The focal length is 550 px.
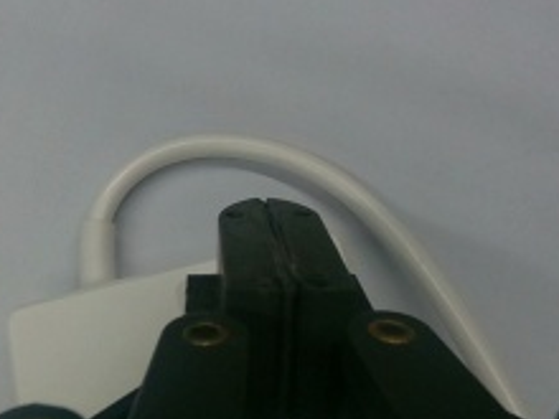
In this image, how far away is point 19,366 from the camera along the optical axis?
0.122 meters

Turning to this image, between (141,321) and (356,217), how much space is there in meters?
0.069

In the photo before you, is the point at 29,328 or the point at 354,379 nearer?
the point at 354,379

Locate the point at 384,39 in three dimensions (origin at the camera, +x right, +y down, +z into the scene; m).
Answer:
(0.033, -0.054, 0.180)

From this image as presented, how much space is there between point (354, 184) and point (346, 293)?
7.7cm

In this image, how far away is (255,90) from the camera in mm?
172

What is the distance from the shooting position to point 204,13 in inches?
7.04

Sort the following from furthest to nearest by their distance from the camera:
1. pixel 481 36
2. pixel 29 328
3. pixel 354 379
pixel 481 36 > pixel 29 328 > pixel 354 379

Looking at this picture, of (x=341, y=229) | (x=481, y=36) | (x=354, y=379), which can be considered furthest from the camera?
(x=481, y=36)

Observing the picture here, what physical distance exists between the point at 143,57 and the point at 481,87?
106 millimetres

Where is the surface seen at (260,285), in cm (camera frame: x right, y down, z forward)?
(-0.3, 1.1, 8.1)

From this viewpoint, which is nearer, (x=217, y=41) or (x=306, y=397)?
(x=306, y=397)

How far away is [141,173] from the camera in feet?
0.506

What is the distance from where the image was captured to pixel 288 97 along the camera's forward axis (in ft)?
0.566

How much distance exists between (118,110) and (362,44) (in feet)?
0.262

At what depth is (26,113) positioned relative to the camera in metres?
0.165

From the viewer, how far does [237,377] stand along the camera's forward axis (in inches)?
2.57

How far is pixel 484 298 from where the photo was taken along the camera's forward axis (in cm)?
16.0

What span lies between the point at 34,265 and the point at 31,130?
4.3 cm

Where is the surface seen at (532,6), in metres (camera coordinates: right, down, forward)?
(0.080, -0.065, 0.187)

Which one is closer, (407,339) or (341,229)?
(407,339)

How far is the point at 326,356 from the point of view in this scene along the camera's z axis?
8.0 cm

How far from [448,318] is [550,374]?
41mm
